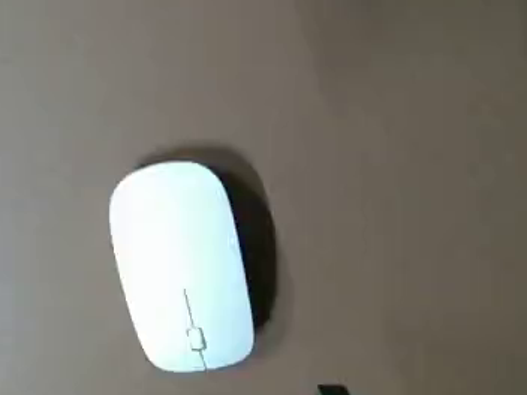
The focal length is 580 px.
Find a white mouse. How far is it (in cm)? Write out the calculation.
Pixel: (171, 213)
Endpoints: (121, 280), (240, 255)
Size in the image = √((240 - 121)² + (280 - 255)²) = 122 px
Actual size ≈ 5.7 cm
Depth = focal length · actual size / size in the image = 580 · 5.7 / 122 = 27.1 cm
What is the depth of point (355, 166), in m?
0.272
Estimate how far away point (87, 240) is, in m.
0.289
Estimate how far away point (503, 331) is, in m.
0.297
